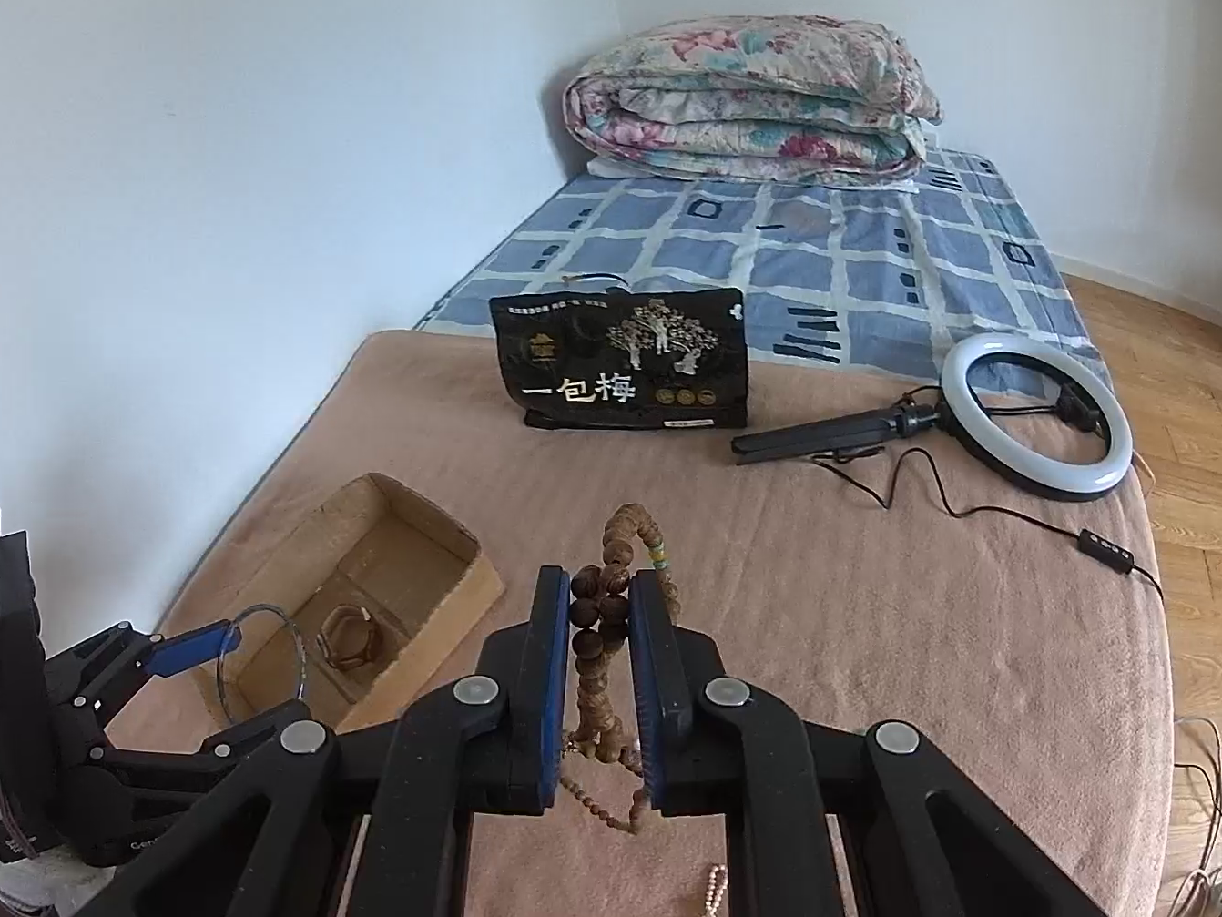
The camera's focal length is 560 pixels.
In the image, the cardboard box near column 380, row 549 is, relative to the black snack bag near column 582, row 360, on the left.
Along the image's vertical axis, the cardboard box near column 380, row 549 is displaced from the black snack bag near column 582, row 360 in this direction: down.
